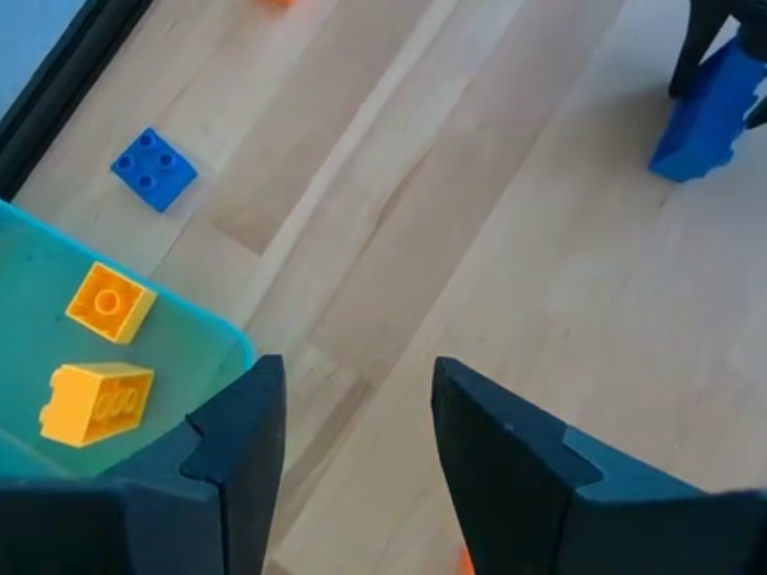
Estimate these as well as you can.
Query: Suppose the picture is shown in a mirror. Does the blue block at (154, 168) then appear on the right?
Result: yes
Query: If a plan requires the blue block at (154, 168) to be right of the gripper in the camera view, is that requirement met?
Result: no
